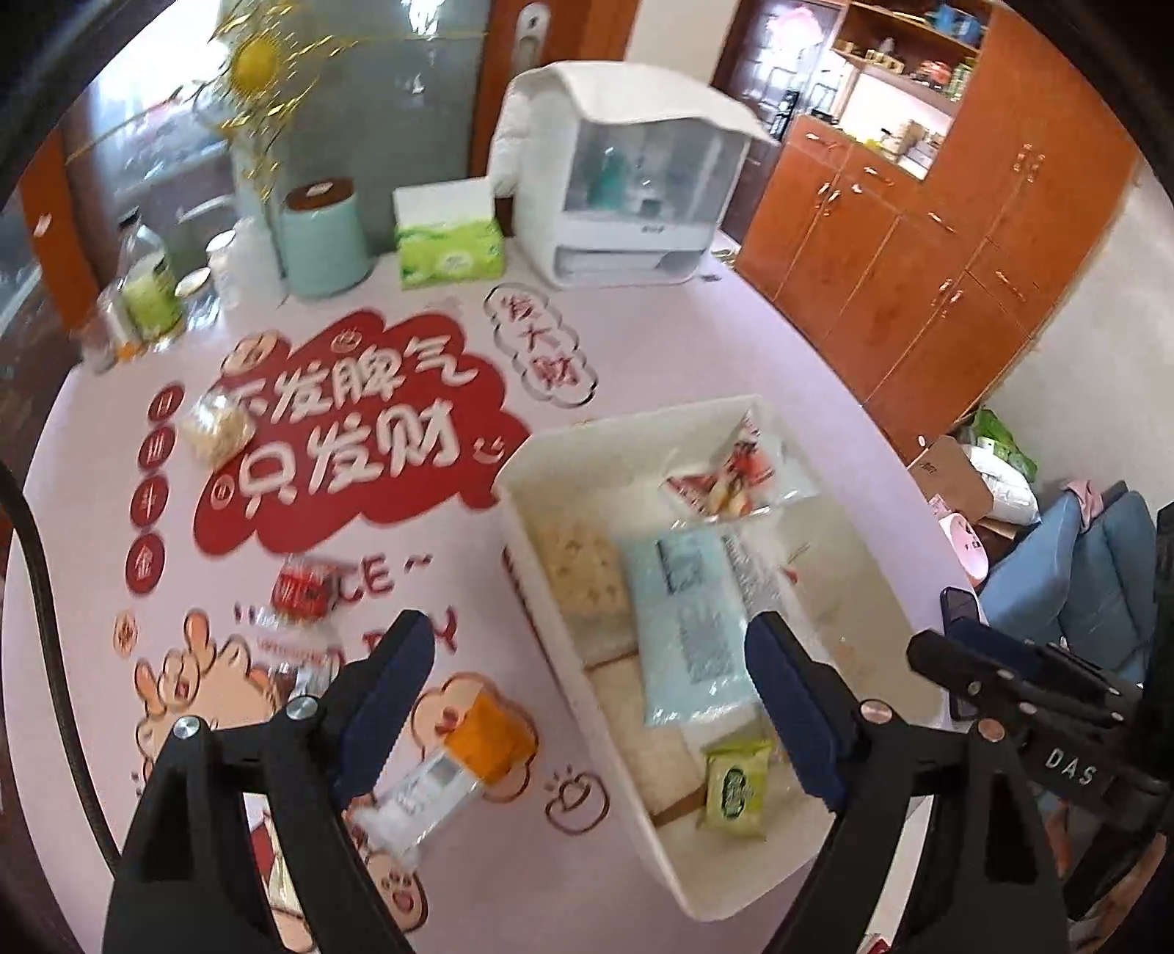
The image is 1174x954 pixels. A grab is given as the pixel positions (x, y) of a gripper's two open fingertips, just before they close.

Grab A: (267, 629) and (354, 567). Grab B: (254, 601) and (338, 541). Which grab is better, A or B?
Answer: A

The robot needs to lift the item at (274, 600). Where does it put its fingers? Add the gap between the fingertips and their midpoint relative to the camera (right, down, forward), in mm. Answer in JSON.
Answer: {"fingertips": [[299, 564], [319, 639]], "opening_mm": 62, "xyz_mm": [-197, 74, 274]}

